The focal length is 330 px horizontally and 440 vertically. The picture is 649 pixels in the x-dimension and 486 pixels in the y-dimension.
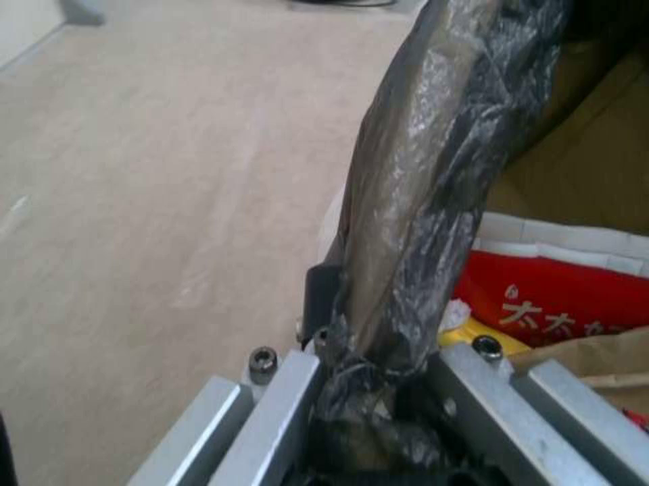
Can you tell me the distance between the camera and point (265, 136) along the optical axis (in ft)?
2.216

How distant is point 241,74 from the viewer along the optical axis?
0.803 meters

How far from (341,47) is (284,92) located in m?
0.229

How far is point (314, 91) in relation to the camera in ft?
2.518

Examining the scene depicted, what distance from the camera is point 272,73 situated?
80.9 cm

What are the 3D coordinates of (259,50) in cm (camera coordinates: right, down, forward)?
(-16.9, -38.5, 87.1)

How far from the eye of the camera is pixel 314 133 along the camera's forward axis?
68.3 cm

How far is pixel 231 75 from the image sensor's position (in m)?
0.802

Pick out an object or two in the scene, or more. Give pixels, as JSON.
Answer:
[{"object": "wrapper", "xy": [562, 296]}]

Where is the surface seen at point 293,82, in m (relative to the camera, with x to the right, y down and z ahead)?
(-0.070, -0.292, 0.787)

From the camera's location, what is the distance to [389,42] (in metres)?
0.910

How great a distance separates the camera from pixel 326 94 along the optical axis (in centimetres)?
76.1
